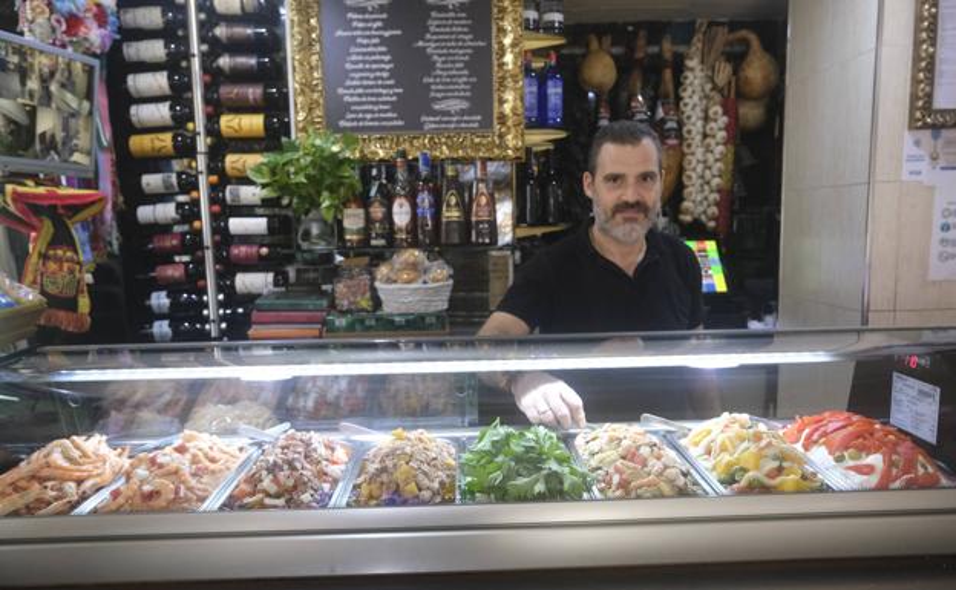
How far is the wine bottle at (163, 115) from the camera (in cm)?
368.4
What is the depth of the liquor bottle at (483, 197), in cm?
304.9
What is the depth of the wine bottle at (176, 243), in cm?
380.9
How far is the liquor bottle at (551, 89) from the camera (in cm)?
342.8
